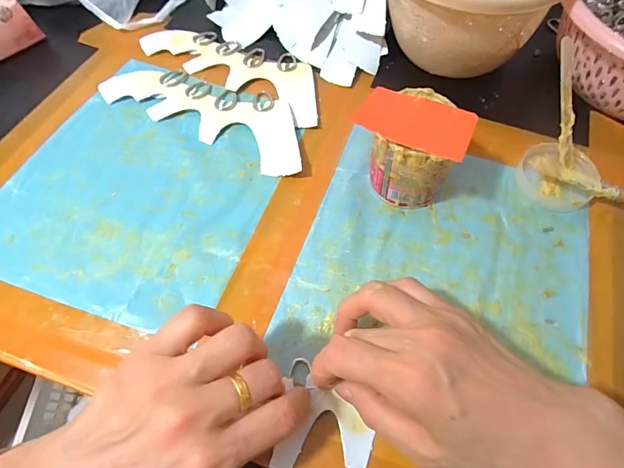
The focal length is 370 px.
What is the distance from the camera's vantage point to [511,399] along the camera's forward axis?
17.2 centimetres

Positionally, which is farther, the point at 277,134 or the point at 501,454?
the point at 277,134

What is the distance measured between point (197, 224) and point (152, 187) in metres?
0.06

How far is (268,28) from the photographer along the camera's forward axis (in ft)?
1.38

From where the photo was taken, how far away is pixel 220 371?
19.5cm

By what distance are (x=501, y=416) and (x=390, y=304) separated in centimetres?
7.7

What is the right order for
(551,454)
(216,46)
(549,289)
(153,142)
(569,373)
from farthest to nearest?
(216,46) > (153,142) > (549,289) > (569,373) > (551,454)

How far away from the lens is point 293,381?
25.5 centimetres

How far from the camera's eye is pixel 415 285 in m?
0.23

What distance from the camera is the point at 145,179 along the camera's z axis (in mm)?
345

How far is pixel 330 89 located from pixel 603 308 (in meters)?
0.31

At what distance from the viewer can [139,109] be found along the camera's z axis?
383 millimetres

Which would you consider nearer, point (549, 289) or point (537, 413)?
point (537, 413)

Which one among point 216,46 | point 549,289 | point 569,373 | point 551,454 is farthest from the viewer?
point 216,46

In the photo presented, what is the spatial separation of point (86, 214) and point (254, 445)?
0.815ft

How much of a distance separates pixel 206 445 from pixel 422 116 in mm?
238

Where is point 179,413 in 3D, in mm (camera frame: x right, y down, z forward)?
(-60, 83, 179)

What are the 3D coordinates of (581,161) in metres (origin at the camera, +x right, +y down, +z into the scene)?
(0.238, -0.065, 0.307)

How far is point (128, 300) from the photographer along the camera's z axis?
0.29 metres

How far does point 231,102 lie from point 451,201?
23.5 centimetres

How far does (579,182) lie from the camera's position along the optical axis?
287 mm

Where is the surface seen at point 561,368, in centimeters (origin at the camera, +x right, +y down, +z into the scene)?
(17.4, 9.4, 24.3)
